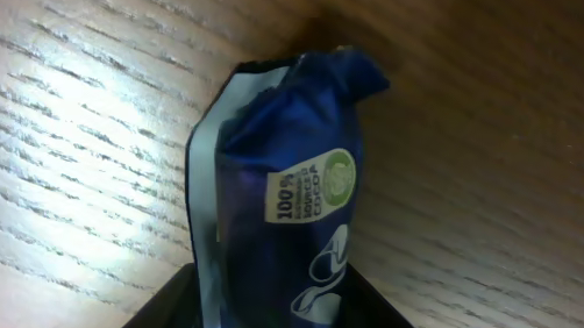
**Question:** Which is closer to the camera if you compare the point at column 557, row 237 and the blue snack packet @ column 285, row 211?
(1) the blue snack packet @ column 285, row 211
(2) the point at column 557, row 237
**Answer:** (1) the blue snack packet @ column 285, row 211

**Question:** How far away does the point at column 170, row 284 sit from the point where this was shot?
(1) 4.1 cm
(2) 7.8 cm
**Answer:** (2) 7.8 cm

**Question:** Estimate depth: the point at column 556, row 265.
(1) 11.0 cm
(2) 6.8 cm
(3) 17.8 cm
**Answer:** (1) 11.0 cm

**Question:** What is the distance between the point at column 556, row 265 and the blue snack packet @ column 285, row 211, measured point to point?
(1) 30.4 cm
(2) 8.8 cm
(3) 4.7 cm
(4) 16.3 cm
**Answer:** (2) 8.8 cm

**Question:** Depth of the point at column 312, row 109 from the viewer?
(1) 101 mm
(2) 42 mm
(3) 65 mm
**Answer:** (3) 65 mm

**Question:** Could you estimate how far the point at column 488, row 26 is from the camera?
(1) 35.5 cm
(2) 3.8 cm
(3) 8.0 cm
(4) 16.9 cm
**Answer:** (3) 8.0 cm

